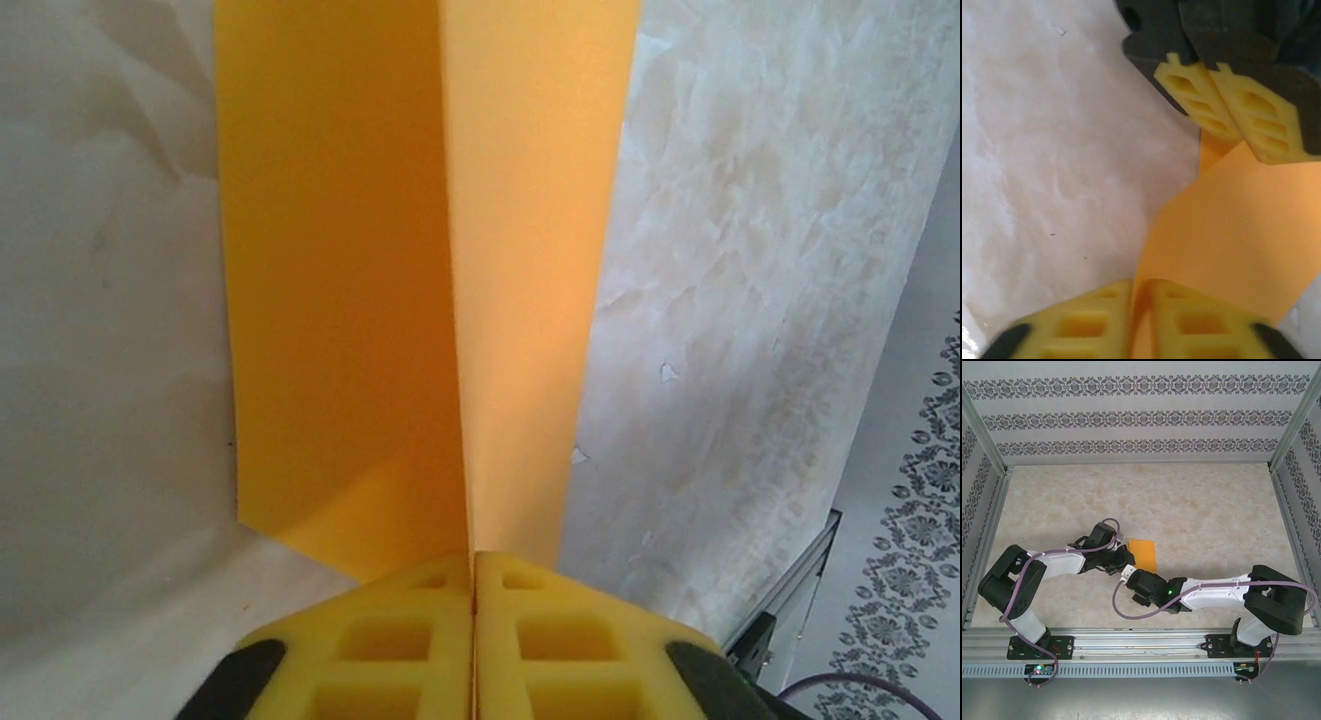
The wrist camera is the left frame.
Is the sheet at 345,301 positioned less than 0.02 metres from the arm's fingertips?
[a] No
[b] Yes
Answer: [a]
